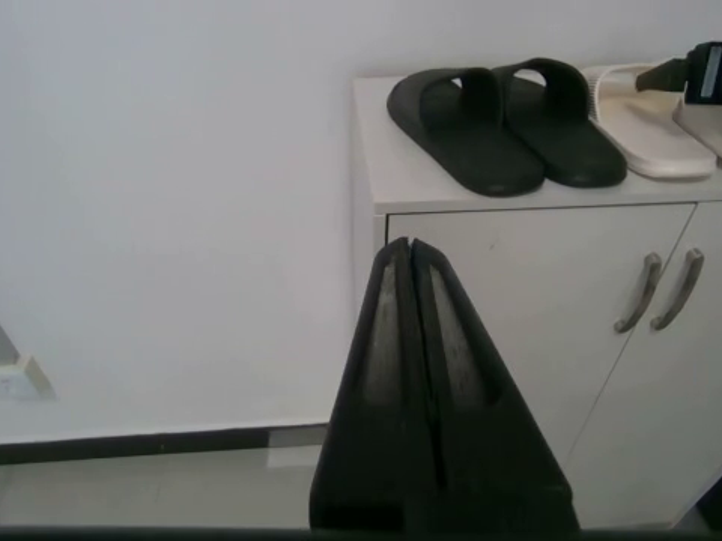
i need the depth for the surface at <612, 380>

0.467 m.

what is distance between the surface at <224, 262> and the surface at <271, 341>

0.158 m.

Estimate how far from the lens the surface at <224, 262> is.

0.642 m.

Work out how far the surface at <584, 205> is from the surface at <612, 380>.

0.226 m.

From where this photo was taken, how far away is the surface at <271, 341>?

0.739 m.

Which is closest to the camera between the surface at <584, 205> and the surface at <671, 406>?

The surface at <584, 205>.

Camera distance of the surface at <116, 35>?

0.474 m.

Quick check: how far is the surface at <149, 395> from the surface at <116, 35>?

0.542 m.

